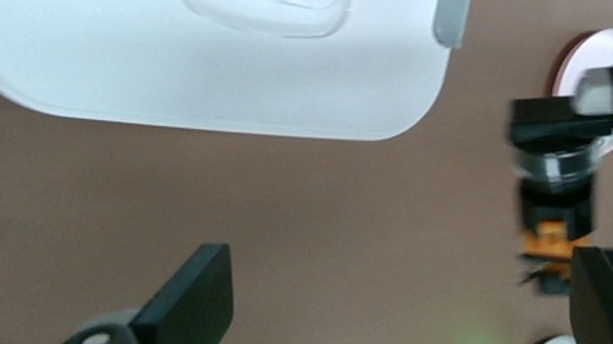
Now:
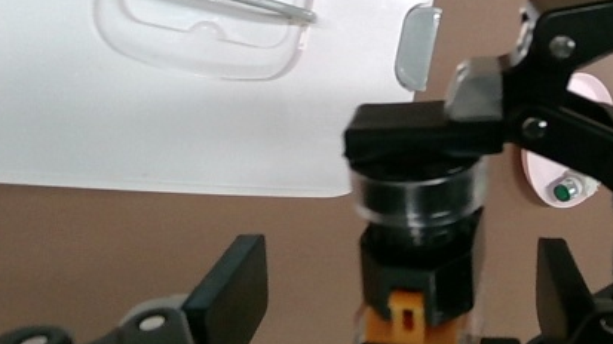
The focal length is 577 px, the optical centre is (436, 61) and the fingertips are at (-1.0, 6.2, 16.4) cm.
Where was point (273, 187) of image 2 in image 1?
[324, 130]
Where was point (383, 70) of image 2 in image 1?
[422, 29]
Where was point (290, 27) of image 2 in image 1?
out of view
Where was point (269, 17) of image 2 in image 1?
out of view
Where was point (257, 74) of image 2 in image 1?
[312, 32]
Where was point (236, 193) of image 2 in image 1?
[292, 134]
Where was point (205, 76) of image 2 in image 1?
[268, 34]
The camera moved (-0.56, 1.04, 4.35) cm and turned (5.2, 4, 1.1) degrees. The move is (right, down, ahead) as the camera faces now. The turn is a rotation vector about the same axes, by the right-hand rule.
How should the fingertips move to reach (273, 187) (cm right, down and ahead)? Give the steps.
Same point in image 1: (324, 130)
Lens distortion: small
Corrected for the turn = (324, 130) rotated by (-5.2, -4, -1.1) degrees = (281, 188)
Disparity in x = 281 - 273 = 8 px, too small to triangulate
Depth by eye ≈ 37.4 cm
Right of the camera = (x - centre x) * depth / focal length = (273 - 436) * 37.4 / 577 = -10.6 cm
Down from the camera = (y - centre y) * depth / focal length = (187 - 61) * 37.4 / 577 = 8.2 cm
From the fingertips = (right, down, depth) - fingertips = (-10.6, 8.2, 37.4) - (-1.0, 6.2, 16.4) = (-9.6, 2.0, 21.0) cm
Between the fingers? no
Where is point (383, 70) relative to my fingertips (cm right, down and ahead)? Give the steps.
Same point in image 1: (422, 29)
Lens distortion: small
Corrected for the turn = (422, 29) rotated by (-5.2, -4, -1.1) degrees = (381, 82)
Disparity in y = 82 - 70 = 12 px
Pixels from centre = 82 - 61 = 21 px
Depth = (focal length * move down - pixels from centre * move ahead) / disparity = (577 * 1.04 - 21 * 4.35) / 12 = (600.08 - 91.35) / 12 = 508.73 / 12 = 42.4 cm
Right of the camera = (x - centre x) * depth / focal length = (383 - 436) * 42.4 / 577 = -3.9 cm
Down from the camera = (y - centre y) * depth / focal length = (70 - 61) * 42.4 / 577 = 0.7 cm
From the fingertips = (right, down, depth) - fingertips = (-3.9, 0.7, 42.4) - (-1.0, 6.2, 16.4) = (-2.9, -5.5, 26.0) cm
Between the fingers? no
